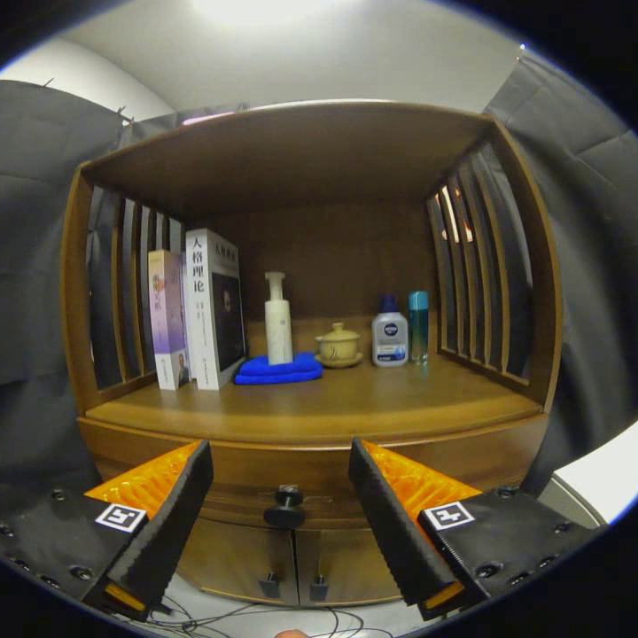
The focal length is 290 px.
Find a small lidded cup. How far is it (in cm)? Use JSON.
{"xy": [338, 346], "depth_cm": 48.6}
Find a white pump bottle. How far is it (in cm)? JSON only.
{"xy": [278, 321], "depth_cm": 49.1}
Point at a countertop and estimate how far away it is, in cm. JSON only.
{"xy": [314, 403], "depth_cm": 33.5}
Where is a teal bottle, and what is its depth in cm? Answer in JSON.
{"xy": [417, 323], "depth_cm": 47.0}
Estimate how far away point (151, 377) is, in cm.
44.7
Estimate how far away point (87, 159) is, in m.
0.805
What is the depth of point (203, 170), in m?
0.361
